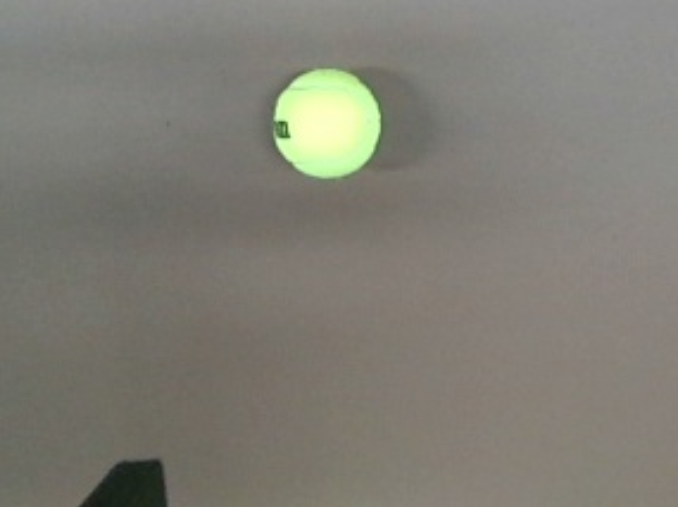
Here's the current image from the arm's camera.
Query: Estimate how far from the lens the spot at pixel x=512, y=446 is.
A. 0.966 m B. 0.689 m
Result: B. 0.689 m
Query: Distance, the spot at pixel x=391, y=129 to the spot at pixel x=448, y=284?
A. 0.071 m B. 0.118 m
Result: B. 0.118 m
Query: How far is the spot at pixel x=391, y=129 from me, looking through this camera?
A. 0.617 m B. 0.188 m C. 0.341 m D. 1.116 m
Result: A. 0.617 m
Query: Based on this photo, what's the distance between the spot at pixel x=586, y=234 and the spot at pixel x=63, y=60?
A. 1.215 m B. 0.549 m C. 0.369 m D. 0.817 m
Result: C. 0.369 m
